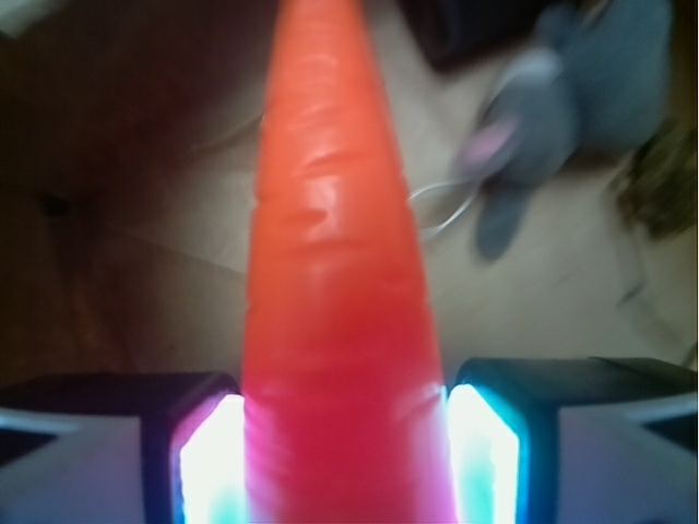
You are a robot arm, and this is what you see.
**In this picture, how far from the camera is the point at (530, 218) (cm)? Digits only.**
13.3

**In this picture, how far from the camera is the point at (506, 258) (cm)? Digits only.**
13.3

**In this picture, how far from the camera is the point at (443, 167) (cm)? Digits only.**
13.2

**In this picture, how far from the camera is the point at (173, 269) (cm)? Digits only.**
13.2

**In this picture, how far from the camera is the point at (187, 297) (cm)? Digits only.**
13.2

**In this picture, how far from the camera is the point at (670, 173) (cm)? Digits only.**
11.6

